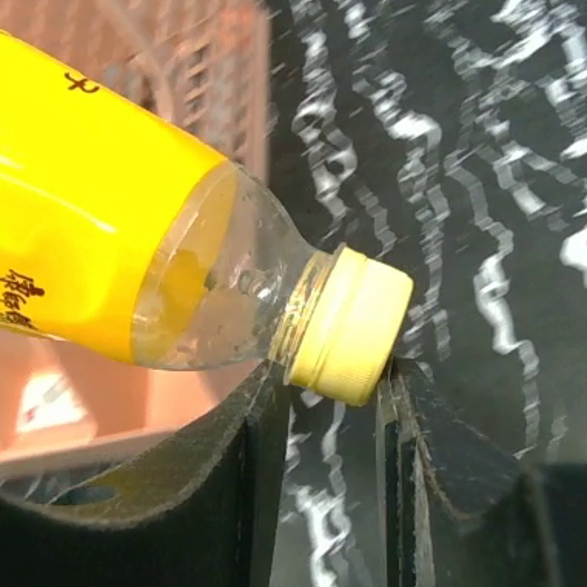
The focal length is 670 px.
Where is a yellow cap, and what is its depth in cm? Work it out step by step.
Location: (361, 307)
Endpoints: (325, 395), (379, 262)
Size in pixels = sqrt((379 - 325)**2 + (395 - 262)**2) = 144 px
Physical size ~ 2.8 cm
Distance from the camera = focal length * physical size / size in pixels = 670 * 2.8 / 144 = 13.0 cm
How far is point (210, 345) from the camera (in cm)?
12.9
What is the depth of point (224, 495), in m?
0.08
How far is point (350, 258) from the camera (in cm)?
13.4
